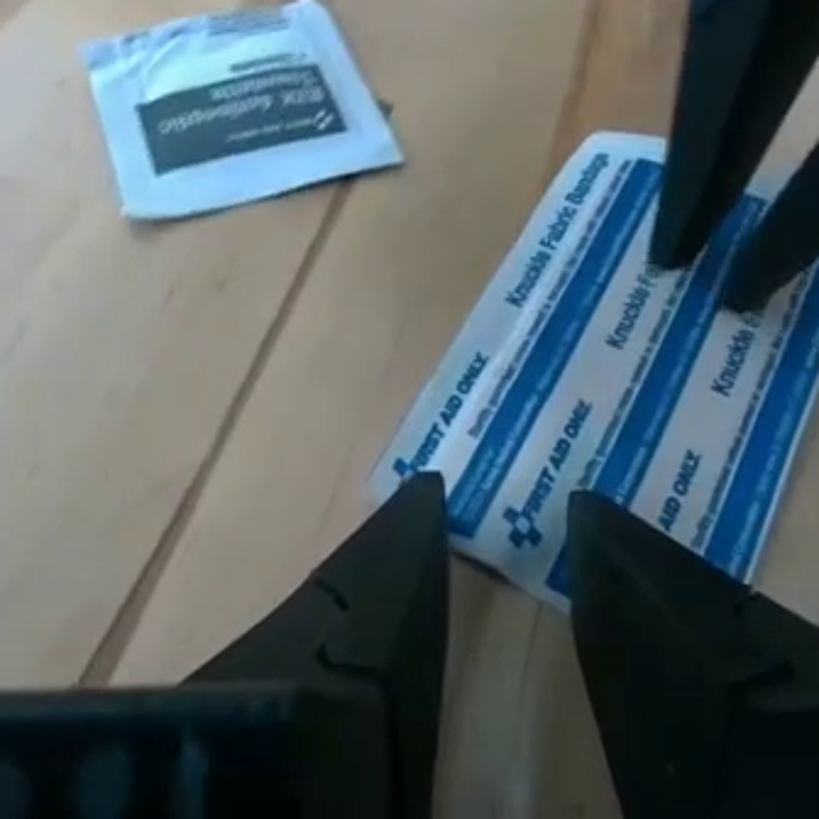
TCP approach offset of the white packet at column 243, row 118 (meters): 0.062
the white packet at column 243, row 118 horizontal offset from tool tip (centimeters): 4.7 to the left
